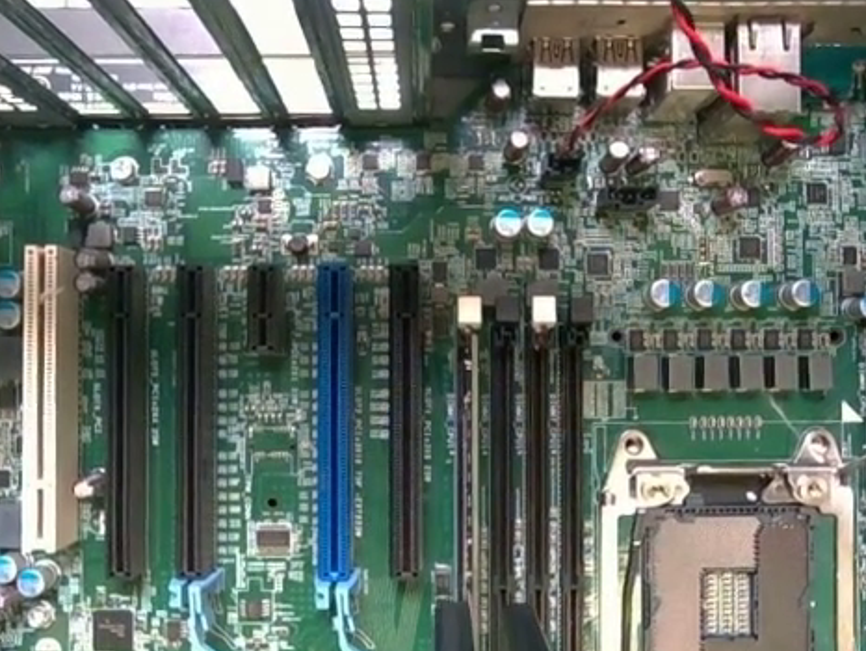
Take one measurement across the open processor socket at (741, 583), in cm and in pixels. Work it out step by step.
Actual size ≈ 7.8 cm
Opposite edges: (599, 583), (855, 583)
Size in pixels = 855 − 599 = 256 px
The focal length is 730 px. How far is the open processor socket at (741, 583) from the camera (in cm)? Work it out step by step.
Distance from the camera = focal length × actual size / size in pixels = 730 × 7.8 / 256 = 22.2 cm
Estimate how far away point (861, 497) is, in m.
0.219
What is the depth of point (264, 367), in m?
0.219
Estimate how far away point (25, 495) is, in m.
0.201
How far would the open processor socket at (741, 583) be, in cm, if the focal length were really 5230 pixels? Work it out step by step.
Distance from the camera = focal length × actual size / size in pixels = 5230 × 7.8 / 256 = 159.4 cm
